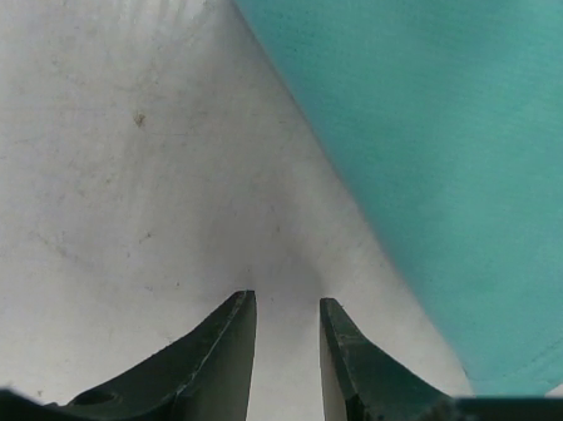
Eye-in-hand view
What margin of depth does the spot at (x=493, y=385) have over the spot at (x=177, y=55)? Measure in centimeters. 6.1
What is the direct line distance between the spot at (x=493, y=385) and the spot at (x=177, y=55)? Measure in centimeters. 15.8
Compute the depth of the spot at (x=434, y=343) in camera coordinates. Measure in centimeters. 16.7
Which sits further from the lens, the spot at (x=359, y=401) or the spot at (x=38, y=0)? spot at (x=38, y=0)
camera to the spot at (x=285, y=62) distance pls
Measure in centimeters. 11.9
Where along the depth axis is the spot at (x=295, y=342), counting from the camera? Measure in centimeters. 16.4
